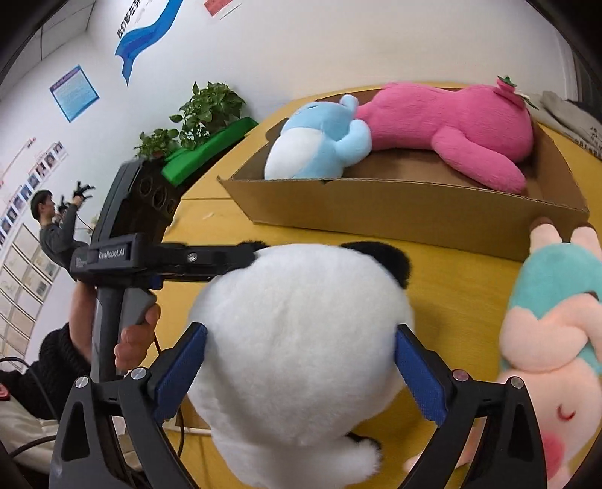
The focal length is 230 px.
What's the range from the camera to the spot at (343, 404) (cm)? 9.6
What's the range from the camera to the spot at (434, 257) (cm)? 18.7
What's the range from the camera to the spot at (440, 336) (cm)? 14.5
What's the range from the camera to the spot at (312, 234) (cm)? 27.3
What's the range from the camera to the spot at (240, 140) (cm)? 117.8
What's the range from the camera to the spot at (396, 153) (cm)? 30.8
